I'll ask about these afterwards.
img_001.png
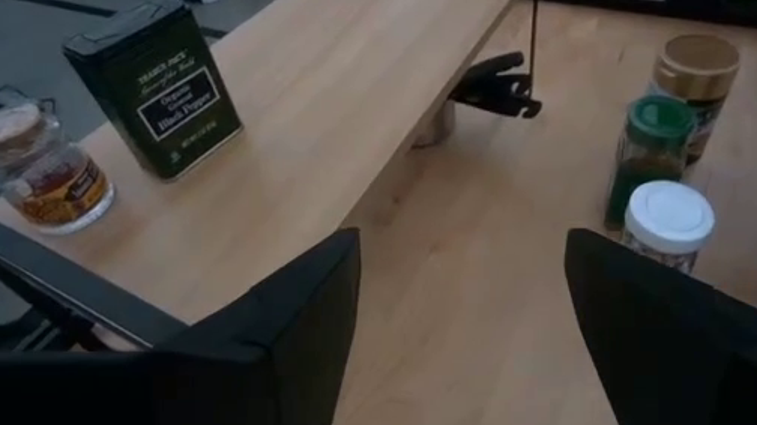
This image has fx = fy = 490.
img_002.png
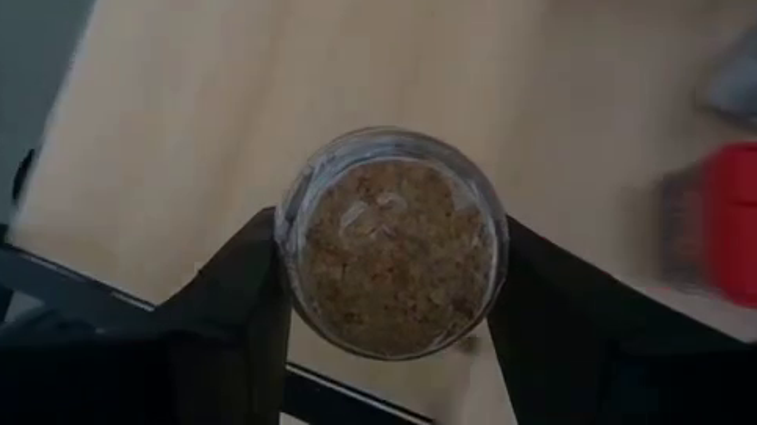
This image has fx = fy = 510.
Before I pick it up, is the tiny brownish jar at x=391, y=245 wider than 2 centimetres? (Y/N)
Y
